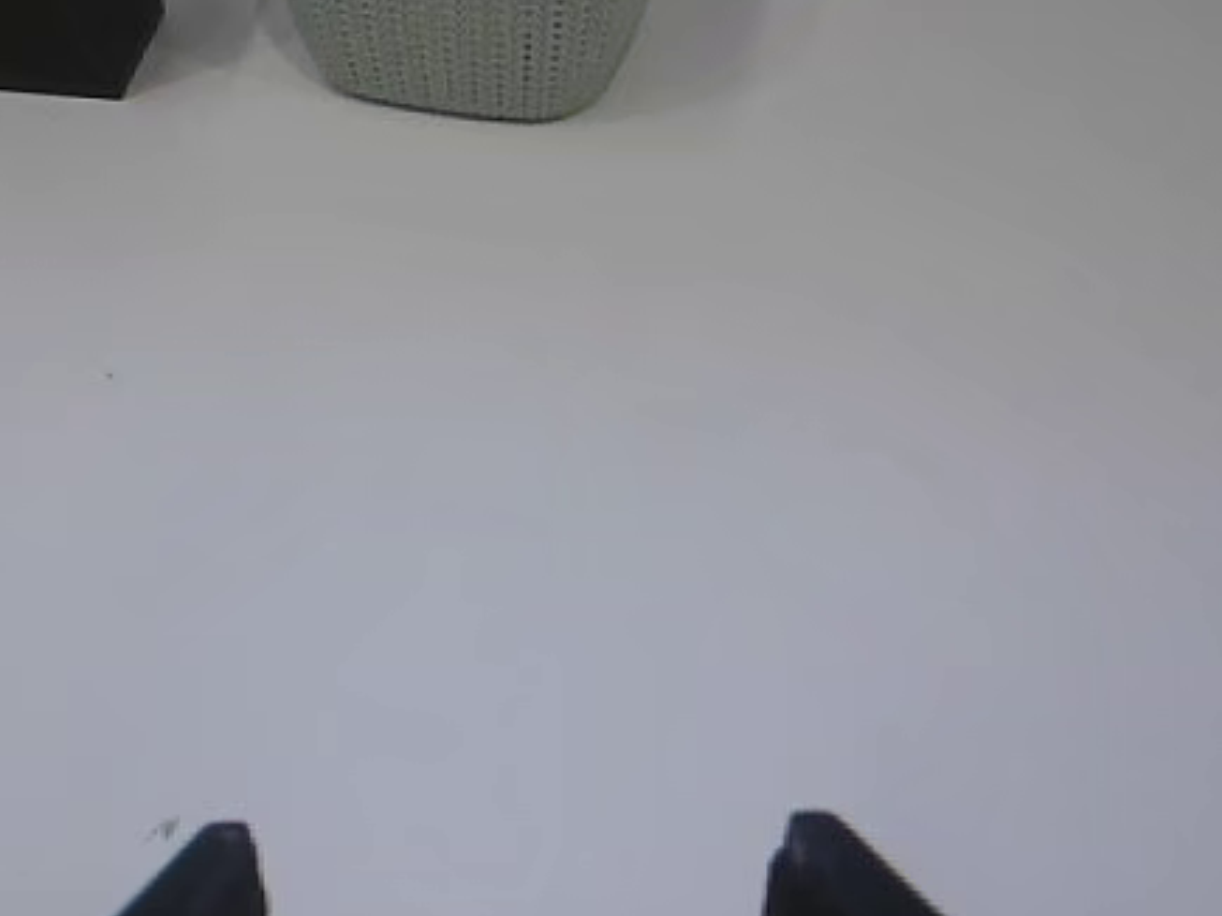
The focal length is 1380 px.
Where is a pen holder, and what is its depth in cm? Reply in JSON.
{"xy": [495, 32], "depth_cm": 52.5}
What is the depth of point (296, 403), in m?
0.462
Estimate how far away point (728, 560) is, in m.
0.422
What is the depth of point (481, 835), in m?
0.363
